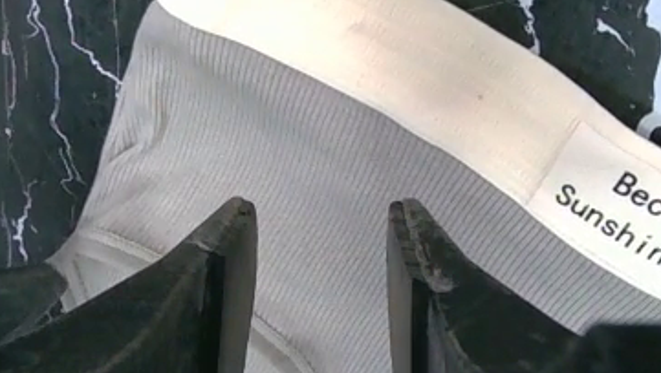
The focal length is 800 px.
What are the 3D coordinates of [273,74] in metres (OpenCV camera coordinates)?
(-0.016, -0.032, 0.219)

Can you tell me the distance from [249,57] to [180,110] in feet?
0.101

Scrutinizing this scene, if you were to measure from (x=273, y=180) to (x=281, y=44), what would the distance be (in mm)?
45

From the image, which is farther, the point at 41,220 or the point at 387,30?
the point at 41,220

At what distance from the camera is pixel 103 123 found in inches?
9.83

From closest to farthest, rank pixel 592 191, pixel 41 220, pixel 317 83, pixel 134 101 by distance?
pixel 592 191
pixel 317 83
pixel 134 101
pixel 41 220

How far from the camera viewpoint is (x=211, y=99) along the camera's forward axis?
231mm

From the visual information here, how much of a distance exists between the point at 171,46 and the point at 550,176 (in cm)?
11.2

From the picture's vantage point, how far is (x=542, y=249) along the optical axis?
212 millimetres

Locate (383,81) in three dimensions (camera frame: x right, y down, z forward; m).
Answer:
(0.014, -0.027, 0.202)

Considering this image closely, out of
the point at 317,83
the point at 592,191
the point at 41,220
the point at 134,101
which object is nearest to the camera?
the point at 592,191

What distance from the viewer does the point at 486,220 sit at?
0.215 m

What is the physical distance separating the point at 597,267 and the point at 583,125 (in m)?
0.044

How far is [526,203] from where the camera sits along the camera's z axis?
201 millimetres

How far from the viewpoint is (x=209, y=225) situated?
12.9cm

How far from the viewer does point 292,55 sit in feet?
0.676

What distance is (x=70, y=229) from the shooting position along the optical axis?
27.4cm

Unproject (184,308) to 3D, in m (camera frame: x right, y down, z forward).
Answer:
(-0.017, 0.014, 0.096)

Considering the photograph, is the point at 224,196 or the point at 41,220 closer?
the point at 224,196

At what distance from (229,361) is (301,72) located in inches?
4.06

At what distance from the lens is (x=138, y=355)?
0.258 feet

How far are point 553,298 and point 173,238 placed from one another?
0.119m

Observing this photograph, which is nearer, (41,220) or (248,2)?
(248,2)
